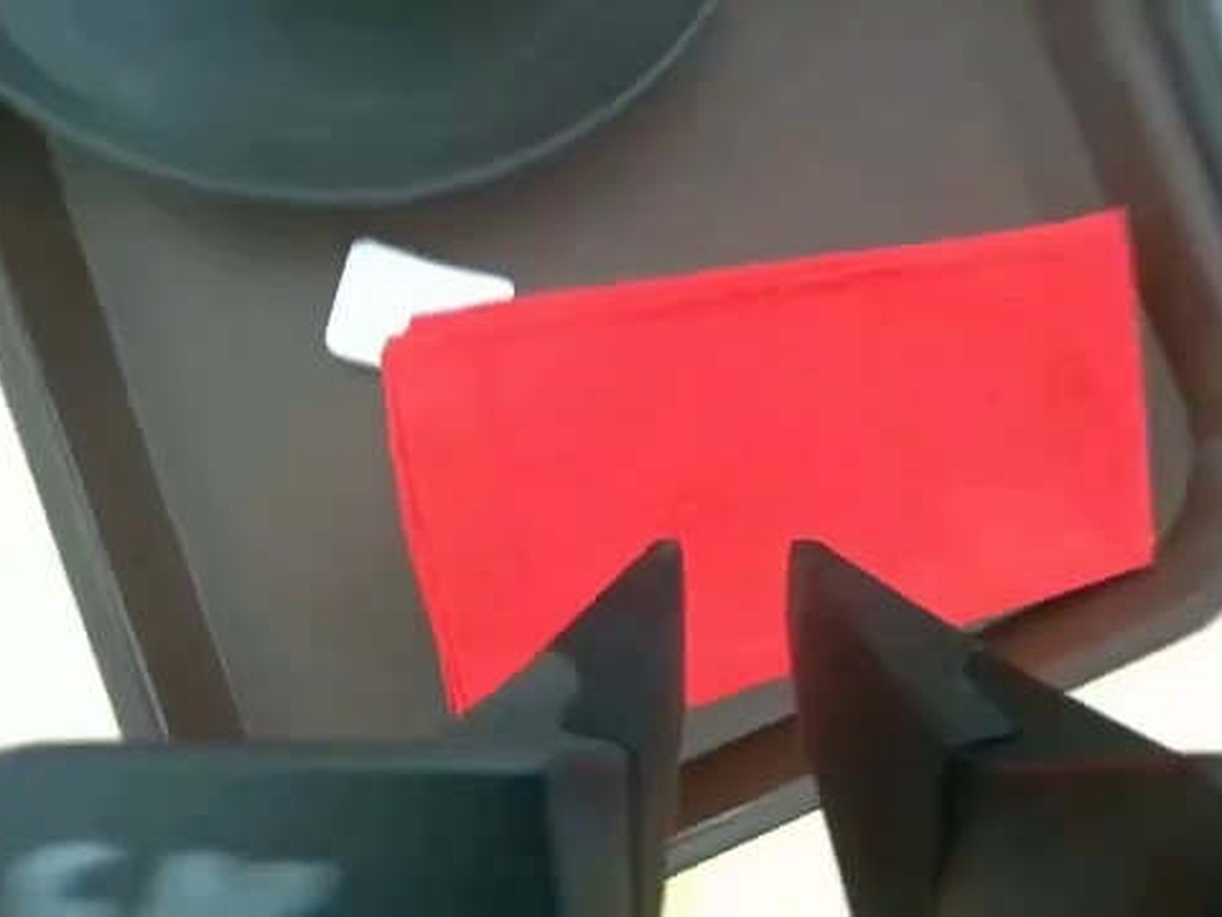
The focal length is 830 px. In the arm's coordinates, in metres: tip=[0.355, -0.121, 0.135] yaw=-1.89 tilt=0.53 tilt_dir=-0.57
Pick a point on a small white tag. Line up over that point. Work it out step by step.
Small white tag: pixel (408, 291)
Spot straight below the gripper: (620, 590)
Offset right in the picture ≈ -0.065 m
Offset up in the picture ≈ 0.087 m
Picture right, in the arm's axes = (cos(yaw), sin(yaw)) = (cos(-1.89), sin(-1.89)) = (-0.314, -0.949)
Picture up, in the arm's axes = (-sin(yaw), cos(yaw)) = (0.949, -0.314)
Move = offset right × picture right + offset up × picture up = -0.065 × (-0.314, -0.949) + 0.087 × (0.949, -0.314) = (0.103, 0.034) m
New position = tip + move = (0.355, -0.121) + (0.103, 0.034) = (0.458, -0.087) m
Distance to move = √(0.103² + 0.034²) = 0.108 m
Lined up before moving (within 0.02 m)? 0.108 ≥ 0.02, so no
